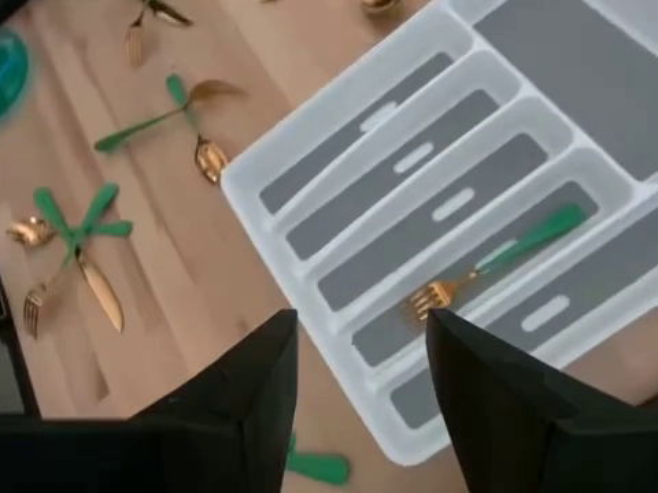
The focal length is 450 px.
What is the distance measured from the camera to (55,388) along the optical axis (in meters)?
0.480

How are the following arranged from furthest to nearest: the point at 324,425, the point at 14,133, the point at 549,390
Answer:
the point at 14,133, the point at 324,425, the point at 549,390

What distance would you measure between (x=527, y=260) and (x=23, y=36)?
0.741 metres

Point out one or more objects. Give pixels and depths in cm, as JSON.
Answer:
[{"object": "teal handle", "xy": [317, 464], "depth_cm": 38.1}]

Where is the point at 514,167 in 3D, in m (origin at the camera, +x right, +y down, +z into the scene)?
(0.162, -0.069, 0.391)

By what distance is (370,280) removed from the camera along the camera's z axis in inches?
15.93

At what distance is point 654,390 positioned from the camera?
1.072ft

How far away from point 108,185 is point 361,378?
1.229 ft

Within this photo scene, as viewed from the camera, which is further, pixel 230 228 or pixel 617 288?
pixel 230 228

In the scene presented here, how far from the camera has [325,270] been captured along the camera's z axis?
0.416 meters

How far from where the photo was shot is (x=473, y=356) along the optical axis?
81mm

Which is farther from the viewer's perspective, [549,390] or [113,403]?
[113,403]

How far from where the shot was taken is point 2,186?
0.577m

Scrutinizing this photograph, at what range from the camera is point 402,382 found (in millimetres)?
374

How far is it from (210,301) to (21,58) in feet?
1.578

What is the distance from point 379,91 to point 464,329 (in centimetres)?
38.0

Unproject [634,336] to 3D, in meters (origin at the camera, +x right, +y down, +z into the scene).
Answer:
(0.232, 0.068, 0.339)

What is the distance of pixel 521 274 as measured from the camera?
36.9cm
